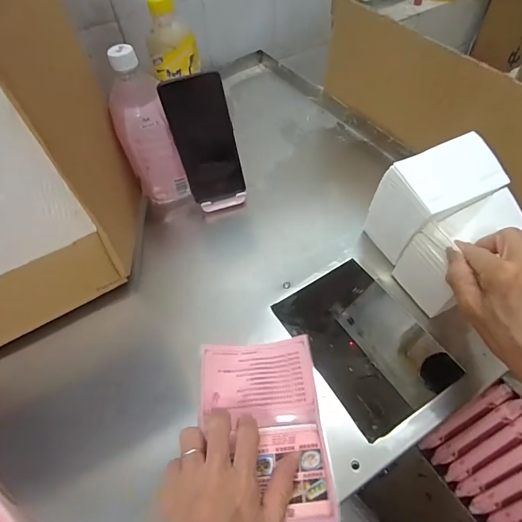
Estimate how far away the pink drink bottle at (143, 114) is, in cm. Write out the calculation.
Edge pixels: (118, 43), (167, 203)
True span across the view ≈ 22.5 cm
Apparent span = √((167 - 118)² + (203 - 43)²) = 167 px
Focal length ≈ 350 px
Depth = focal length · true span / apparent span = 350 · 22.5 / 167 = 47.2 cm
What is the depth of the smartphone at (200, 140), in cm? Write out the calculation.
Edge pixels: (184, 77), (215, 205)
True span across the view ≈ 17.4 cm
Apparent span = √((215 - 184)² + (205 - 77)²) = 132 px
Depth = focal length · true span / apparent span = 350 · 17.4 / 132 = 46.1 cm
